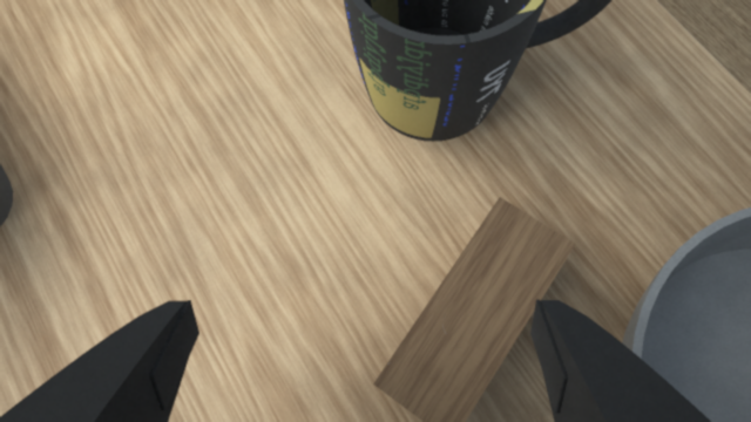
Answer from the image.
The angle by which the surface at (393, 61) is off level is 89°.
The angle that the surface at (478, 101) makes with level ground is 86°.
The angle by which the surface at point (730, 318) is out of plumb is 90°.
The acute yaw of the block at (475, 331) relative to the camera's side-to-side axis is 55°.
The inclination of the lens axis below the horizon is 73°.
